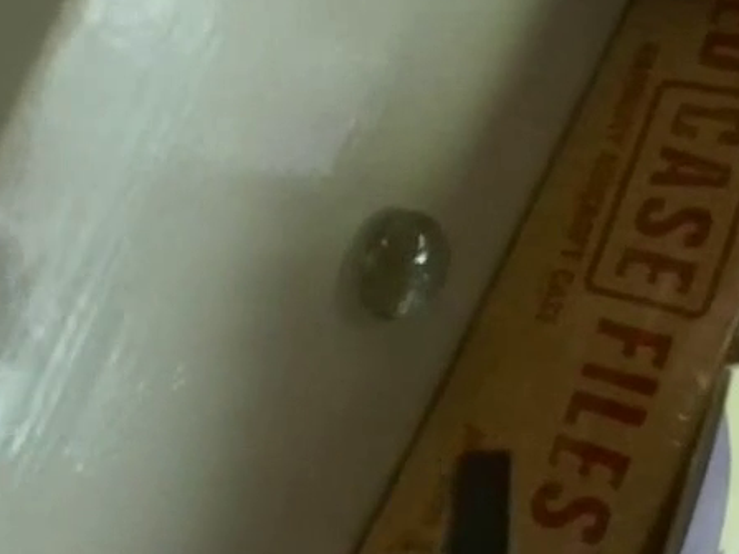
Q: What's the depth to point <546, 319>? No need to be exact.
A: 24 centimetres
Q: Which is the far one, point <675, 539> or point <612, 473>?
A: point <612, 473>
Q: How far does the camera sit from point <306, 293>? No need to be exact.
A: 21 centimetres
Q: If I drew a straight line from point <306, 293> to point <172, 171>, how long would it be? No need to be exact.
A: 4 centimetres
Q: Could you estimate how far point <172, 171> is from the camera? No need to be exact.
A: 18 centimetres
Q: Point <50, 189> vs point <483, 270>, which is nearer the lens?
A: point <50, 189>
